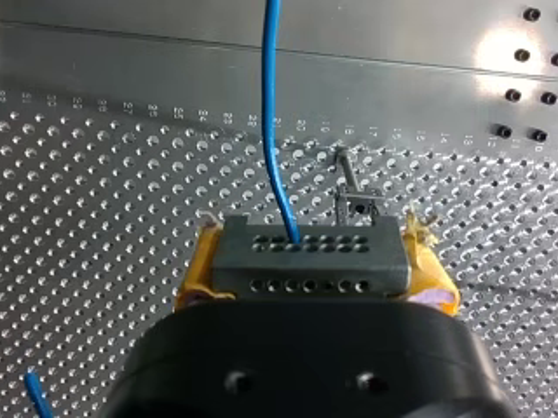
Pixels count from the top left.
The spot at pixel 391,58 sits 43.5 cm from the camera.
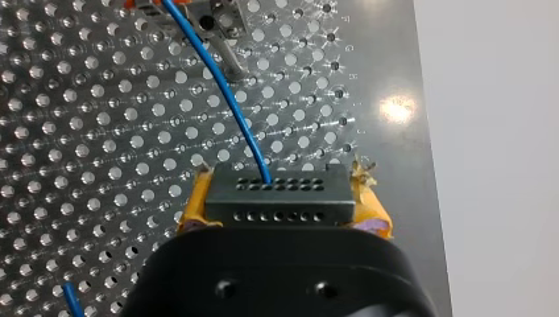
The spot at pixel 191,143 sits 29.9 cm from the camera.
